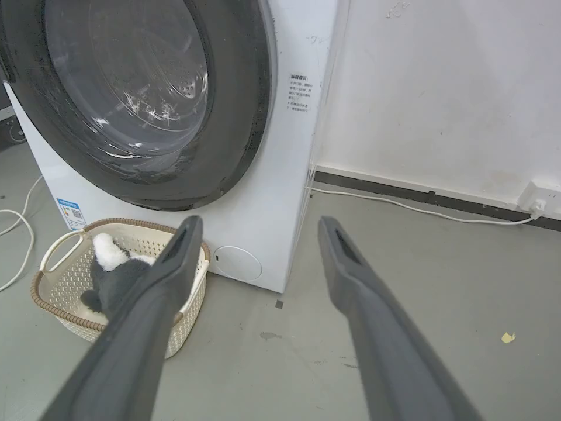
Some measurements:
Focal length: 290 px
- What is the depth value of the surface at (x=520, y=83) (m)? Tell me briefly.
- About 0.77 m.
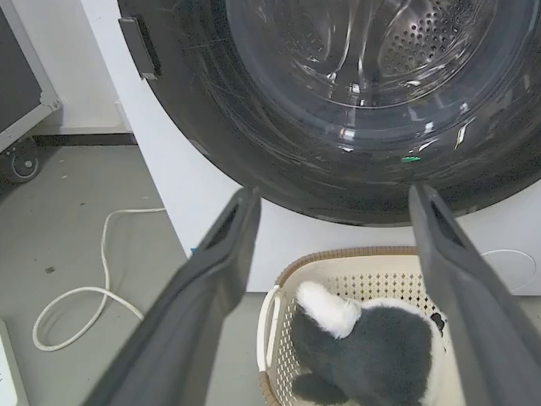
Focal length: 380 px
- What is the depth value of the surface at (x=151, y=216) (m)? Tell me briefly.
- About 0.95 m.
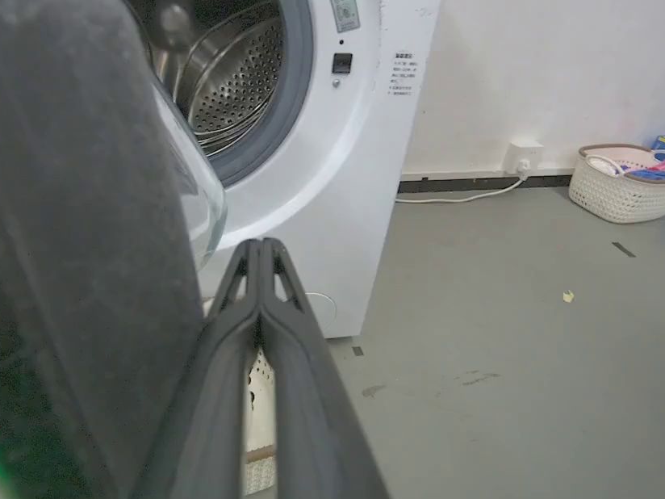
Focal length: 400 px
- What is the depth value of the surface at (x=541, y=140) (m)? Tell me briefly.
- About 1.26 m.
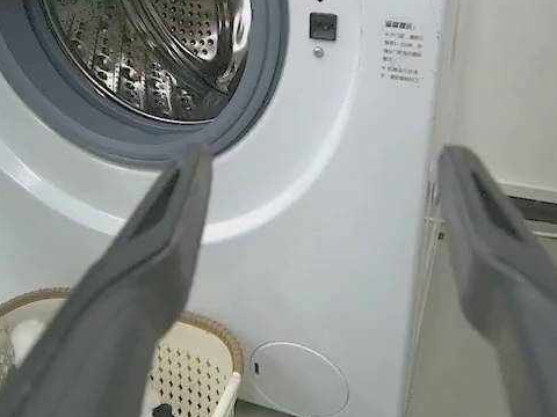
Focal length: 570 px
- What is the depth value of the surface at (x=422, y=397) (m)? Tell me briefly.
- About 0.73 m.
